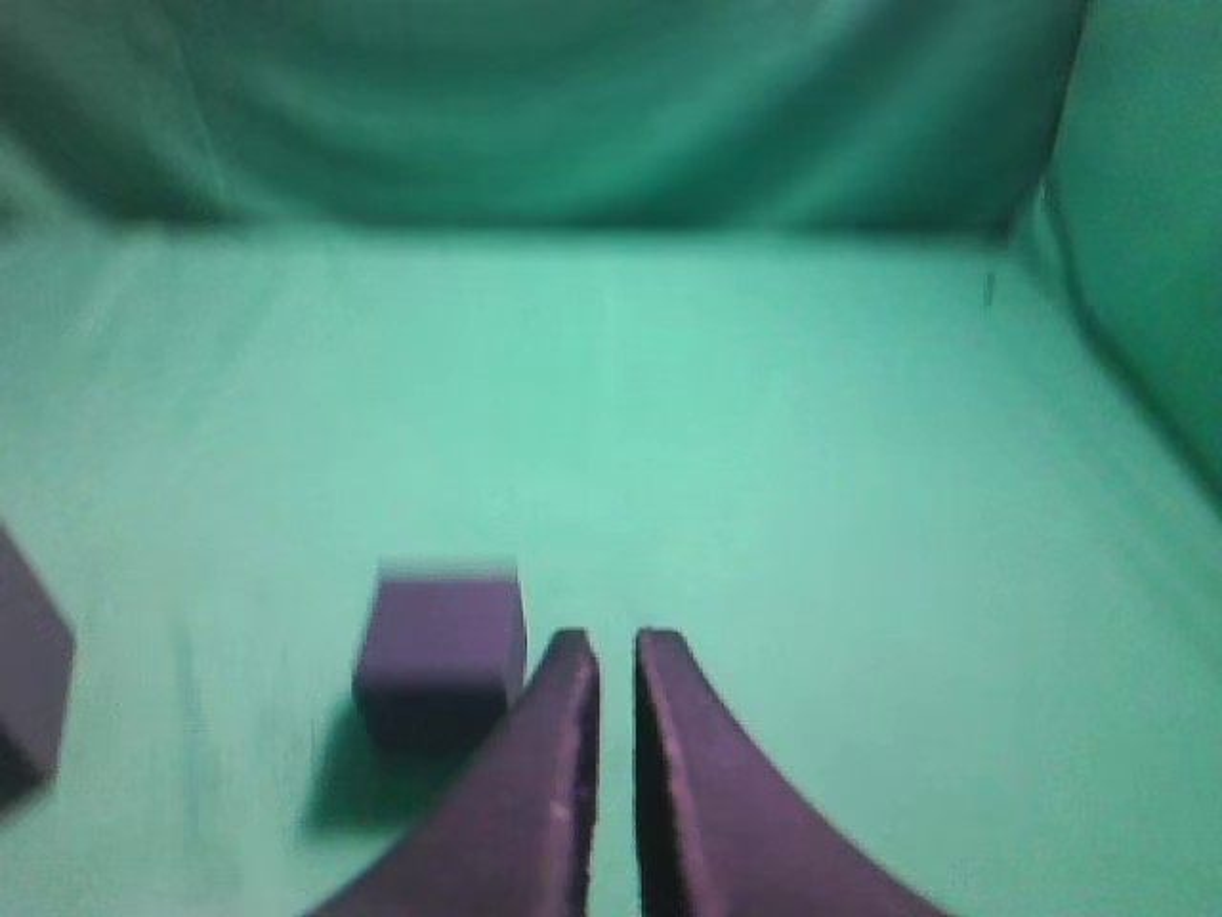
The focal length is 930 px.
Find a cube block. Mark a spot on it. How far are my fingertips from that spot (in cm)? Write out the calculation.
Where the fingertips would meet: pixel (606, 620), depth ≈ 12.1 cm
Cube block: pixel (442, 660), depth ≈ 33.4 cm
Ahead = object depth - fingertip depth = 33.4 - 12.1 = 21.3 cm
Right of the fingertips ≈ -6.1 cm
Down from the fingertips ≈ 5.9 cm
Total distance = √(ahead² + right² + down²) = √(21.3² + (-6.1)² + 5.9²) = 22.9 cm
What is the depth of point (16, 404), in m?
0.56
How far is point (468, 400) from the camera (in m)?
0.55
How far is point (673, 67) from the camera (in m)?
0.64
